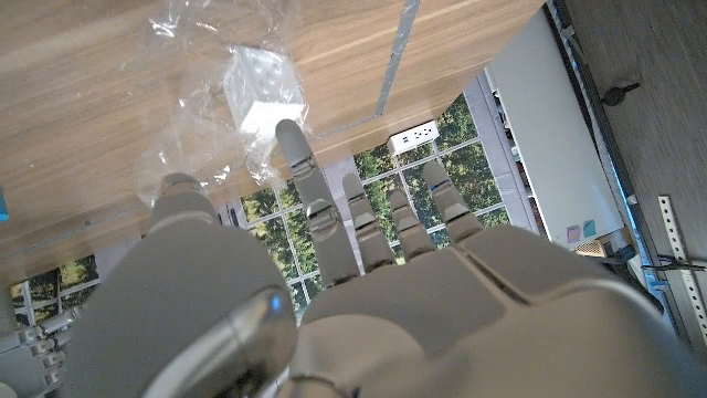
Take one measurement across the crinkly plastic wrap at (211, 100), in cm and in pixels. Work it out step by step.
Real size ≈ 15.3 cm
Edges: (152, 103), (303, 96)
Size in the image = √((303 - 152)² + (103 - 96)²) = 151 px
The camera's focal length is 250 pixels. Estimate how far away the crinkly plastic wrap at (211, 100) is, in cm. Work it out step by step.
Distance = focal length × real size / size in the image = 250 × 15.3 / 151 = 25.3 cm
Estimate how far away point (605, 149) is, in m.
1.403
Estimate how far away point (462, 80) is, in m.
0.497
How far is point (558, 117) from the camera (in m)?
1.468
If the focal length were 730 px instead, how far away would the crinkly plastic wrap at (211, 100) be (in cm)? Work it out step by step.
Distance = focal length × real size / size in the image = 730 × 15.3 / 151 = 74.0 cm
